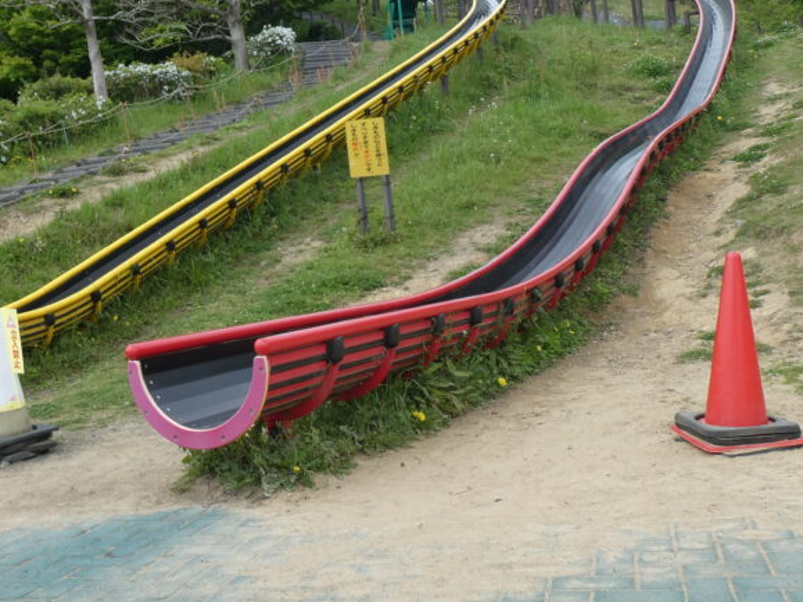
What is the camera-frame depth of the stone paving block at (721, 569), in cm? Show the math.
Edges: (683, 570), (770, 570)
Actual size across the line of sight ≈ 32.6 cm
Size in the image = 770 - 683 = 87 px
Focal length ≈ 910 px
Depth = focal length · actual size / size in the image = 910 · 32.6 / 87 = 341.0 cm
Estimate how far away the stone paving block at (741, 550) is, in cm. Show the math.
Edges: (714, 553), (762, 553)
Actual size across the line of sight ≈ 18.6 cm
Size in the image = 762 - 714 = 48 px
Depth = focal length · actual size / size in the image = 910 · 18.6 / 48 = 352.6 cm
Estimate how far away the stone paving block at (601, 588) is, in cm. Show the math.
Edges: (551, 590), (640, 590)
Actual size across the line of sight ≈ 32.9 cm
Size in the image = 640 - 551 = 89 px
Depth = focal length · actual size / size in the image = 910 · 32.9 / 89 = 336.4 cm
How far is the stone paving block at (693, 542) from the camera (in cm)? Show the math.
Edges: (669, 541), (713, 541)
Actual size across the line of sight ≈ 18.2 cm
Size in the image = 713 - 669 = 44 px
Depth = focal length · actual size / size in the image = 910 · 18.2 / 44 = 376.4 cm
